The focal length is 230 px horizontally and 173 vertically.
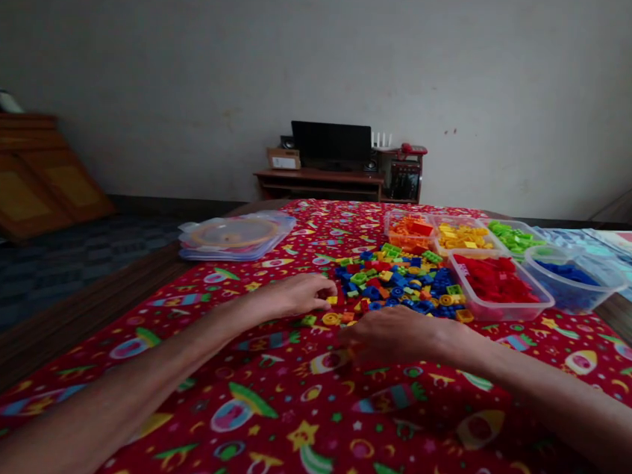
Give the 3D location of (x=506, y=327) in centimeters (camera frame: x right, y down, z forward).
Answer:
(26.4, 17.5, 26.6)

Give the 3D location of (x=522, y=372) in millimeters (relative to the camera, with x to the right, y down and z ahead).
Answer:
(162, 149, 145)

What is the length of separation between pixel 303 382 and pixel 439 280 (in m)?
0.255

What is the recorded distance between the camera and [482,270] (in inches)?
12.37

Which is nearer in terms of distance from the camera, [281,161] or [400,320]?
[400,320]

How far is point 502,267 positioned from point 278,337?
37.2cm

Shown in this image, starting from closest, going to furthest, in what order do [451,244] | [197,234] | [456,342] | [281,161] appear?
1. [456,342]
2. [451,244]
3. [197,234]
4. [281,161]

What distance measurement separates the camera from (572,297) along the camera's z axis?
0.865 ft

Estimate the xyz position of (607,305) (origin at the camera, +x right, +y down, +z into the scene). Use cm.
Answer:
(48.4, 15.7, 25.8)

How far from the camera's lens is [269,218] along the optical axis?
0.627m

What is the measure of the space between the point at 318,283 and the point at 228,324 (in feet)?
0.365

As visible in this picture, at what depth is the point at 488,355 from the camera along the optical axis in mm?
158

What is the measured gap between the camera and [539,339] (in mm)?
238

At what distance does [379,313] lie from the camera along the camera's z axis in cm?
23.9

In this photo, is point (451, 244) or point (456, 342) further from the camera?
point (451, 244)

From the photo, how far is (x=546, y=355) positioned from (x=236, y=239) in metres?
0.579

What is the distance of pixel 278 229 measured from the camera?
0.581 m

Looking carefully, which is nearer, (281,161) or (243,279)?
(243,279)

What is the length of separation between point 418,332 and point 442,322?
3.0cm

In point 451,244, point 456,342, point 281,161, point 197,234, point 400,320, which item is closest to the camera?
point 456,342

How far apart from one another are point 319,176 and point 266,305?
5.187 ft

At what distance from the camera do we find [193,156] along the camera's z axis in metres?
2.244

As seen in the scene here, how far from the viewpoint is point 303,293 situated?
31.3 cm
